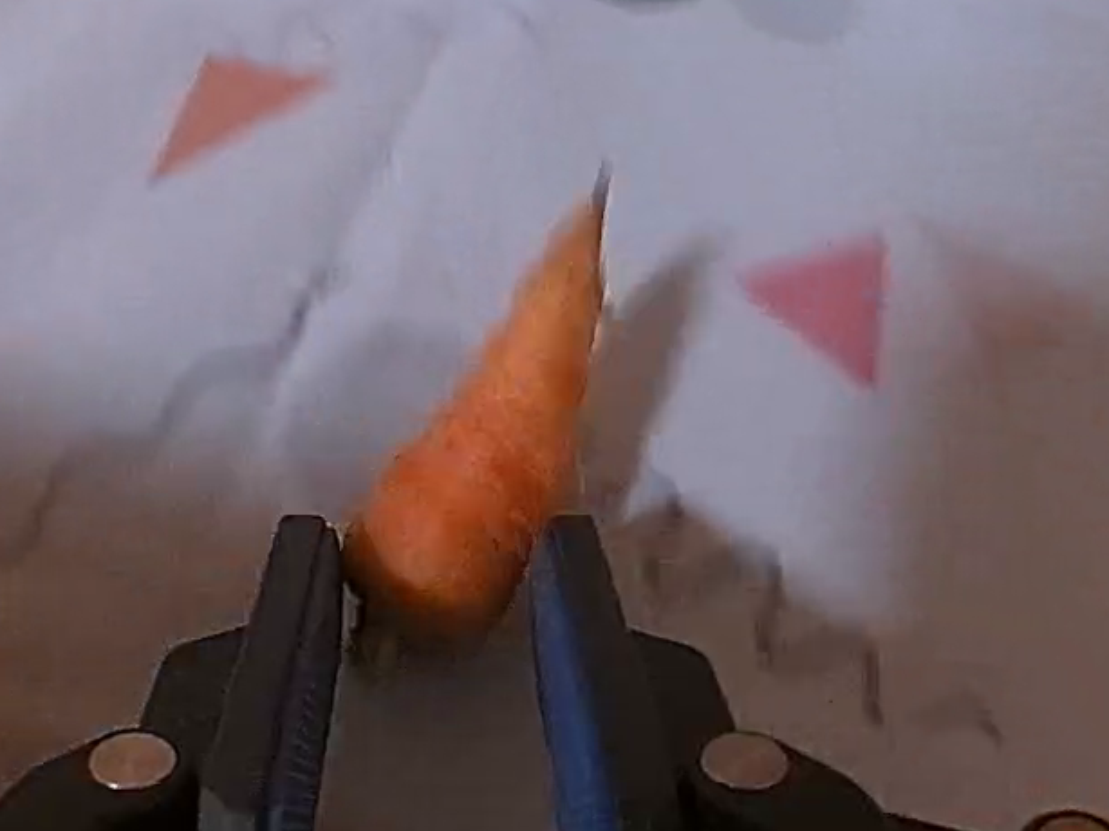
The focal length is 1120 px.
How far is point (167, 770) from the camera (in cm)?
7.7
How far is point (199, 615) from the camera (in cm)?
13.1
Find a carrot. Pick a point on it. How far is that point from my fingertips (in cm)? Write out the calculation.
Where the fingertips would meet: at (440, 557), depth ≈ 12.9 cm
Carrot: at (483, 436), depth ≈ 13.1 cm
Forward = object depth - fingertip depth = 13.1 - 12.9 = 0.2 cm
Right of the fingertips ≈ 0.5 cm
Down from the fingertips ≈ -1.4 cm
Distance = √(forward² + right² + down²) = √(0.2² + 0.5² + (-1.4)²) = 1.5 cm
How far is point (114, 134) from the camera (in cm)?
18.5
